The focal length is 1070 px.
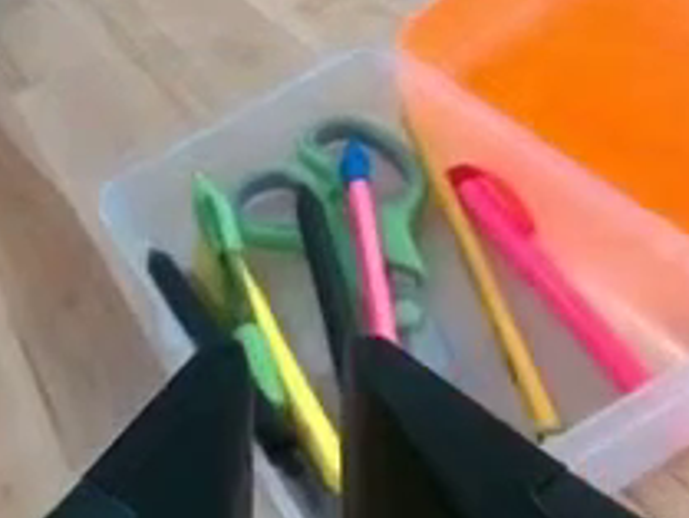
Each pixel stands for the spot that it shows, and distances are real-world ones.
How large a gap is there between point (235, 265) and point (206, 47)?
20.4 centimetres

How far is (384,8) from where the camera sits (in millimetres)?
520

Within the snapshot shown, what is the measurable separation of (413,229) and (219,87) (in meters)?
0.170

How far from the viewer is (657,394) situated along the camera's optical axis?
0.889 ft

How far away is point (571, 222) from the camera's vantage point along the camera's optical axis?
1.155ft

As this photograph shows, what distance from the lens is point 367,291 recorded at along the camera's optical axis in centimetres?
34.9

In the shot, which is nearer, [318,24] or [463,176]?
[463,176]

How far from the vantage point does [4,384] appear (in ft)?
1.270

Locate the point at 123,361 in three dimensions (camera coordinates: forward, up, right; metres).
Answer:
(0.382, -0.037, -0.081)

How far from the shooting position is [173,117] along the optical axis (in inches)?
19.63

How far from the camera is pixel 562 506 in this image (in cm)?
7.2

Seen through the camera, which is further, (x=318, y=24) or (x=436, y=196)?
(x=318, y=24)

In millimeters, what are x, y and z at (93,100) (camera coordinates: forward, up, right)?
(531, 81, -129)

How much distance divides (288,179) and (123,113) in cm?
14.1

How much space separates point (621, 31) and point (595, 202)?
0.385 feet

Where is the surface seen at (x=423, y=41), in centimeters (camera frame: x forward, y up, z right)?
(43.8, 8.9, 3.1)

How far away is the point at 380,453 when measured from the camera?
84 millimetres

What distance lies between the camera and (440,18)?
0.440 metres

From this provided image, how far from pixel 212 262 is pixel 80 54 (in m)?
0.243

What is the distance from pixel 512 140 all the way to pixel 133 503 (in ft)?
1.031
